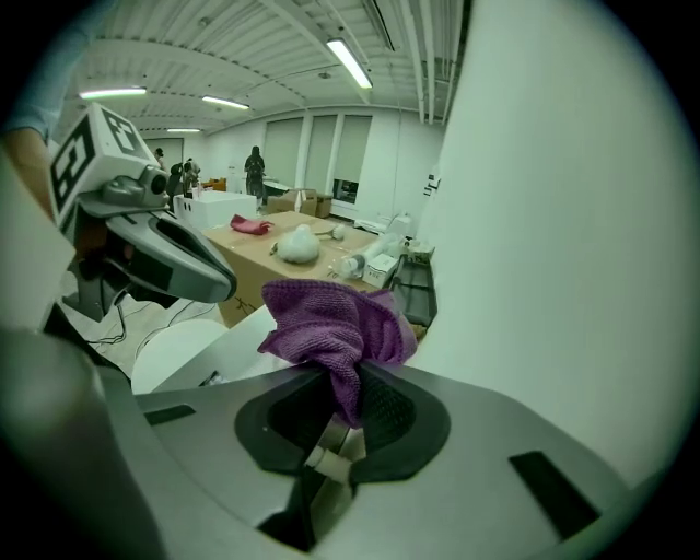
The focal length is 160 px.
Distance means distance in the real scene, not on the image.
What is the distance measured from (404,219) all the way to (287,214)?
1.459 m

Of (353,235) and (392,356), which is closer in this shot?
(392,356)

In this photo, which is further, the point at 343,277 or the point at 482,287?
the point at 343,277

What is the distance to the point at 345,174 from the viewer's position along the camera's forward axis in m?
3.468

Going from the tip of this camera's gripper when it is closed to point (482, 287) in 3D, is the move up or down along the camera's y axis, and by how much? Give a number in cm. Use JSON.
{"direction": "up", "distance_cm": 3.8}

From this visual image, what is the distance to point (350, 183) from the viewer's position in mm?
3487

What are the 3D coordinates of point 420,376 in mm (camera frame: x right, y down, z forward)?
(38, 53, 73)

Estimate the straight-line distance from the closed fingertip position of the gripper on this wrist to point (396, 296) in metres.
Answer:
0.293

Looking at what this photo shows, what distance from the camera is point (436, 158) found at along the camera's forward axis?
255.5 centimetres

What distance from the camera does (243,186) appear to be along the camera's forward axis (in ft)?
12.169

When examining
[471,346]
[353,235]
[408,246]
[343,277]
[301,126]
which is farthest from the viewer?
[301,126]

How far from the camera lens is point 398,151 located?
2.813m

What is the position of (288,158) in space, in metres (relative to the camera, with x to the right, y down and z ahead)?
(-1.529, -3.026, 3.696)

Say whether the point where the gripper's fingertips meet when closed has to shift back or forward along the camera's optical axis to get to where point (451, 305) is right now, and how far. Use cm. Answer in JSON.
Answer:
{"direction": "forward", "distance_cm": 12.7}

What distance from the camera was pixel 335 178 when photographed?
358.8 centimetres

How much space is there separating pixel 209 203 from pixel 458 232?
2.363 metres

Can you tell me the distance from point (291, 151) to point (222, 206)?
2.980 meters

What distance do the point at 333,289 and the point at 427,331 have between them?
27.2cm

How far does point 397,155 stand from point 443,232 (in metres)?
3.331

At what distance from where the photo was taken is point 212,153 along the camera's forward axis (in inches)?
142.94

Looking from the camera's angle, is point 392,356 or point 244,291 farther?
point 244,291

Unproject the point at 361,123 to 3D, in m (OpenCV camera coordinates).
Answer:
(0.321, -3.295, 2.883)

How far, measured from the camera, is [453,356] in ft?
0.530

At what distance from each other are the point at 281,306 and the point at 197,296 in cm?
6.6

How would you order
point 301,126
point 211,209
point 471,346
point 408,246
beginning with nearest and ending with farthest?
point 471,346
point 408,246
point 211,209
point 301,126

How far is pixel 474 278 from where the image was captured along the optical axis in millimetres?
187

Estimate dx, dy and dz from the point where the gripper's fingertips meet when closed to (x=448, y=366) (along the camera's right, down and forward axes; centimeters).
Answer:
(12.5, 5.5, 5.3)
